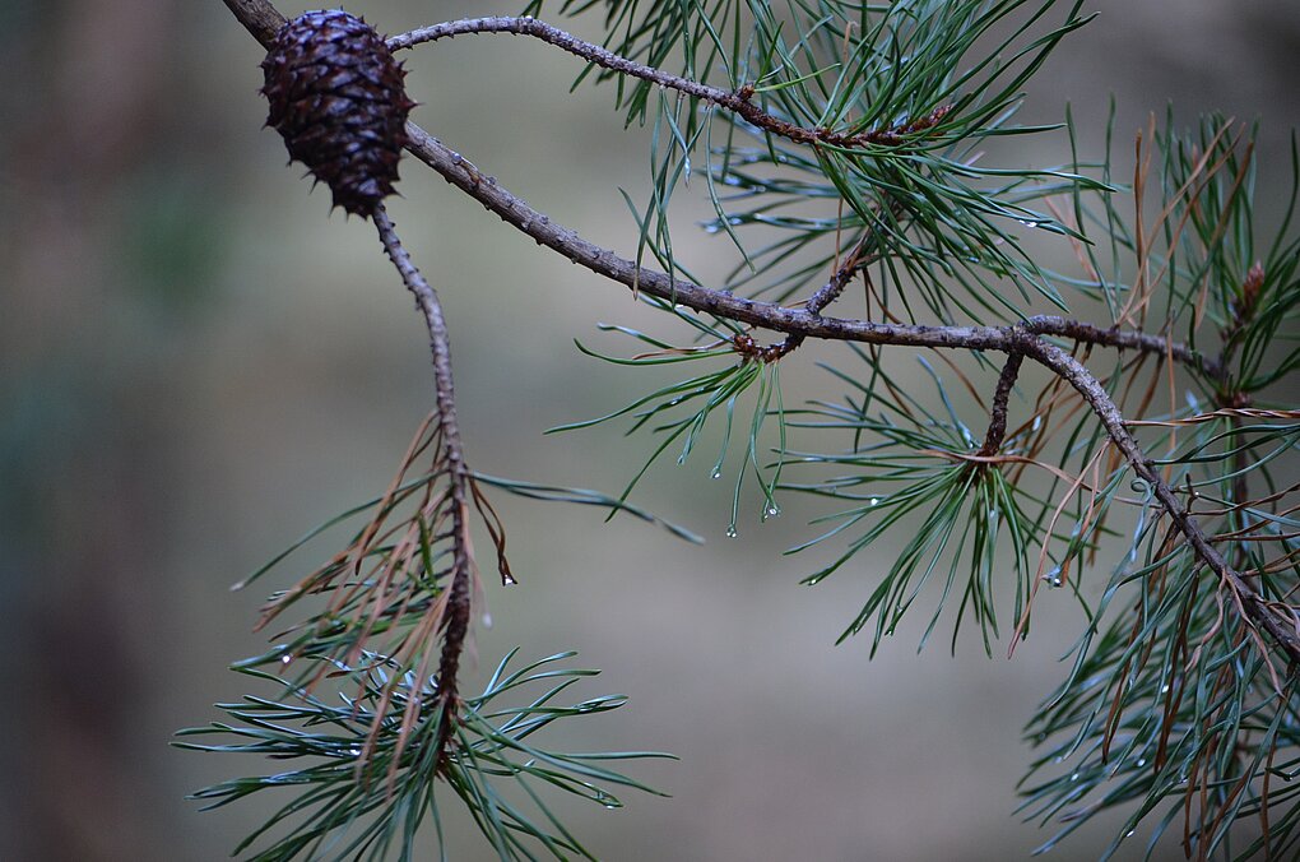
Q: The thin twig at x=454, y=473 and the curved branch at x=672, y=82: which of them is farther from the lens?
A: The curved branch.
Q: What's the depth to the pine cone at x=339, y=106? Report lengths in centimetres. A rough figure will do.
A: Roughly 29 centimetres.
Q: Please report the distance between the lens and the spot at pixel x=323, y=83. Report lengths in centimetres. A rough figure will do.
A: Roughly 29 centimetres.
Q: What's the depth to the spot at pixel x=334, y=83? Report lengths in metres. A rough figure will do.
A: Roughly 0.29 metres.
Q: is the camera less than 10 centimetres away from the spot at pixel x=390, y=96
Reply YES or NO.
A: NO.
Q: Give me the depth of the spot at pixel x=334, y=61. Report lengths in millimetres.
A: Roughly 291 millimetres.
